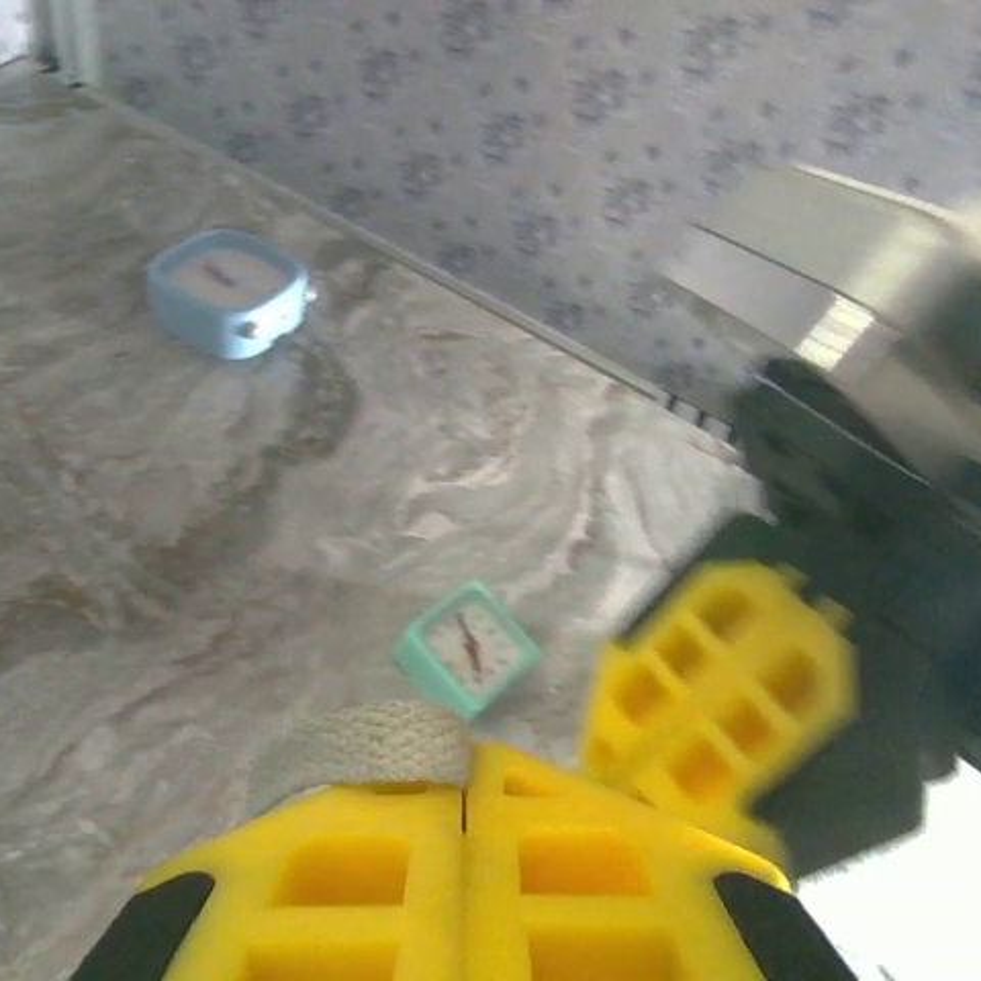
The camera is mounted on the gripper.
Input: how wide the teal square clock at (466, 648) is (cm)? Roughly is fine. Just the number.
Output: 7
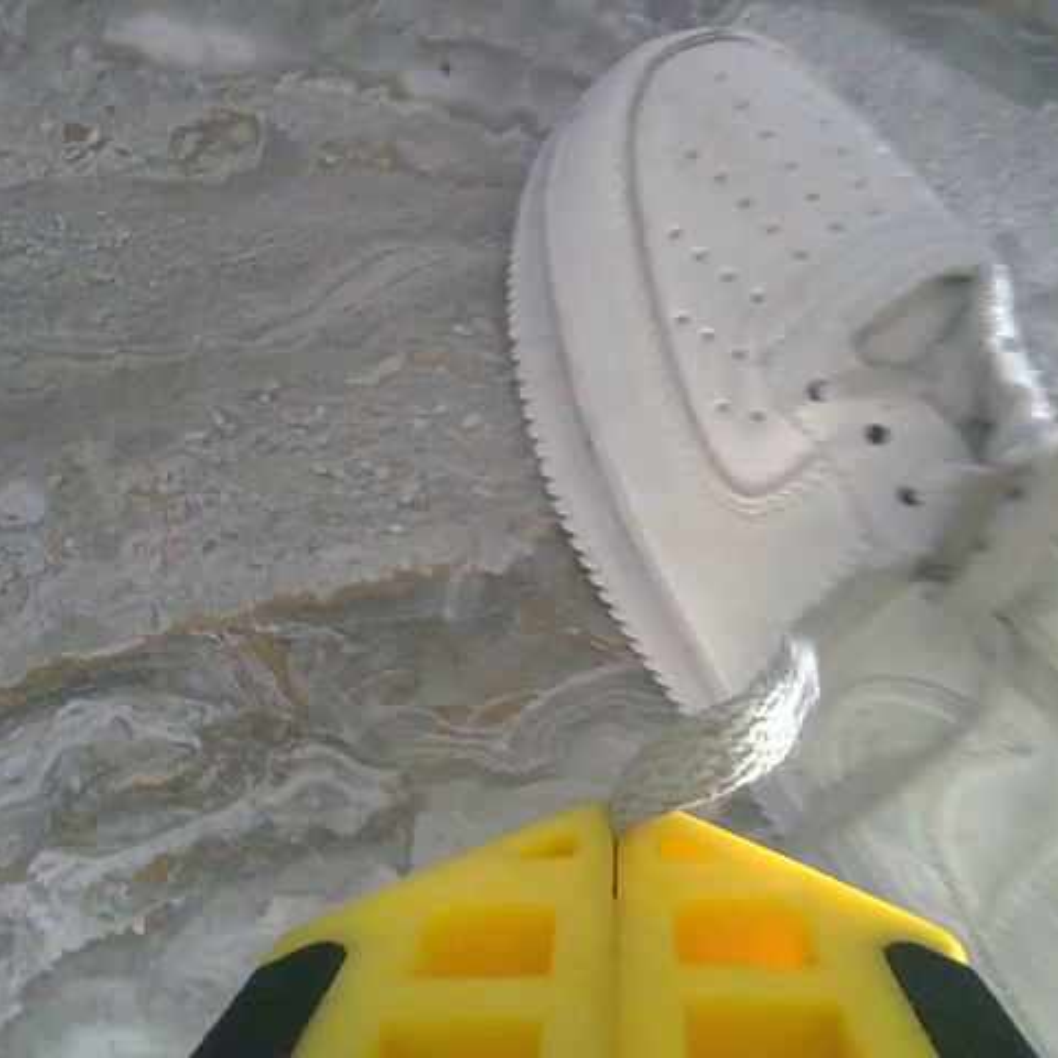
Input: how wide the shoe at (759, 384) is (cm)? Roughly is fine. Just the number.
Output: 10
